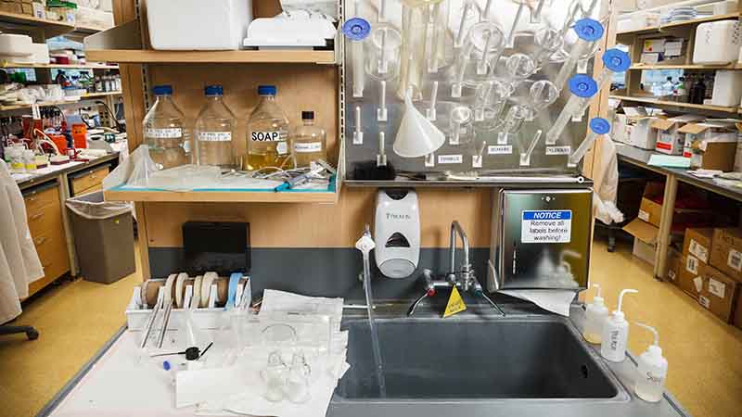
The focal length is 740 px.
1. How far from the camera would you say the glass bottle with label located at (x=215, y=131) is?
207.7 centimeters
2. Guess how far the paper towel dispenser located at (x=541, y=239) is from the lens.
212.7 centimeters
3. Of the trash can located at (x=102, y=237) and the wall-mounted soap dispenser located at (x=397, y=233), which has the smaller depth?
the wall-mounted soap dispenser
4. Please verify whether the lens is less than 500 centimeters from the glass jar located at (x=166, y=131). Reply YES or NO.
YES
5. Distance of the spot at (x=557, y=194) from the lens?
209.9 centimeters
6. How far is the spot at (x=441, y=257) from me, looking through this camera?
224.0 centimeters
